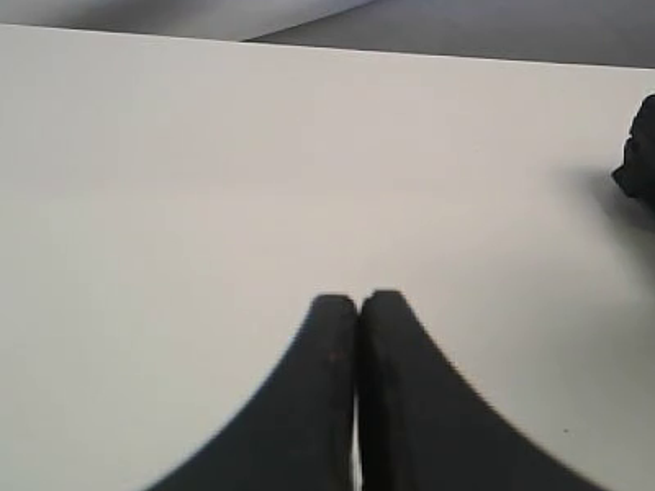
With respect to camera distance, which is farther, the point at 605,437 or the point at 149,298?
the point at 149,298

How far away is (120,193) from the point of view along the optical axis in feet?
1.583

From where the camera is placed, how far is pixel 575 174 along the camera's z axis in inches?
21.12

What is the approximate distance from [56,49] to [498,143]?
350 mm

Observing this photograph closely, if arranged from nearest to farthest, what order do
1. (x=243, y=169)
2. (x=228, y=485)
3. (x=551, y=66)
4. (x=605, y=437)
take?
(x=228, y=485) < (x=605, y=437) < (x=243, y=169) < (x=551, y=66)

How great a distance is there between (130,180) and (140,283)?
3.84 inches

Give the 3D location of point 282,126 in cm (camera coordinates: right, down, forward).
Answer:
(-3.2, -8.3, 56.1)

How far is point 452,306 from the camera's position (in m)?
0.423

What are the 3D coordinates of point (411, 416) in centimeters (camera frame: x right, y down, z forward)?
(0.8, 1.7, 8.3)

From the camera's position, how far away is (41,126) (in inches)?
21.10

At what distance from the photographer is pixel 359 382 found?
100 millimetres

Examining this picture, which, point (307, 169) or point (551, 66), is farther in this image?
point (551, 66)

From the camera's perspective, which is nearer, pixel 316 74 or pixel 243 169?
pixel 243 169

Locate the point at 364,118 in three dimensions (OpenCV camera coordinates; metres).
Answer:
(0.027, -0.092, 0.578)

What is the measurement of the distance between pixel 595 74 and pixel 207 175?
0.360 m

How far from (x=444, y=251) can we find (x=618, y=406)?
128mm

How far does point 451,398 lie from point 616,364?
33.9cm

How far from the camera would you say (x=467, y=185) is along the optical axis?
516 mm

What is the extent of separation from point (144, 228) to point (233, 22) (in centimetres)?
55.9

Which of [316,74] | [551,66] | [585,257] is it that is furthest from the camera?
[551,66]

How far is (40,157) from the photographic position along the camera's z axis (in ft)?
1.659

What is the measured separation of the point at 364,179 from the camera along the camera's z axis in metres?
0.515

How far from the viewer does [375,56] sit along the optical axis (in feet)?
2.193
